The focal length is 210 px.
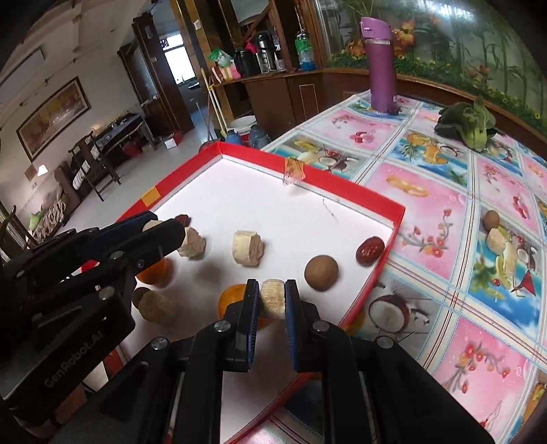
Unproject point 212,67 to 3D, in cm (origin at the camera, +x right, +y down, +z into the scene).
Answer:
(-51.9, -145.0, 138.9)

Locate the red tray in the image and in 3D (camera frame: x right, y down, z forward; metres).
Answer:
(393, 219), at (0.107, -0.011, 0.162)

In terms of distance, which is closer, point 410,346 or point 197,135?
point 410,346

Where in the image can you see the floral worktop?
(427, 191)

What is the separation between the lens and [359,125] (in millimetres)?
321

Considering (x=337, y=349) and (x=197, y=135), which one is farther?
(x=197, y=135)

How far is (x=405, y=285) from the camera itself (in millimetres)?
136

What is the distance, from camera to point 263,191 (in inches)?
9.06

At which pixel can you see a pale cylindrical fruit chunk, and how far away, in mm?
[272, 298], 111 mm

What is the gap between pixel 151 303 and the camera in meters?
0.13

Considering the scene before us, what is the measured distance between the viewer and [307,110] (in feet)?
4.19

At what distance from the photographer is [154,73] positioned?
2.20 metres

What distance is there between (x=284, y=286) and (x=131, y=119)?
3.84 m

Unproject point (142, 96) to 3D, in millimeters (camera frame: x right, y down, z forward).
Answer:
(-2699, -2825, 3135)

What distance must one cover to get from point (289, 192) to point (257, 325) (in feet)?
0.46

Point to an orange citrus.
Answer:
(232, 297)

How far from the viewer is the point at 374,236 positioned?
15.4 centimetres

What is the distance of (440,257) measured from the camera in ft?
0.46

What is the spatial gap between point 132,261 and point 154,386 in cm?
6.3

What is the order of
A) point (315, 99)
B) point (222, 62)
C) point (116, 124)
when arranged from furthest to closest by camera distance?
point (116, 124), point (222, 62), point (315, 99)

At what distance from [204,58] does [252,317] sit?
2.18m
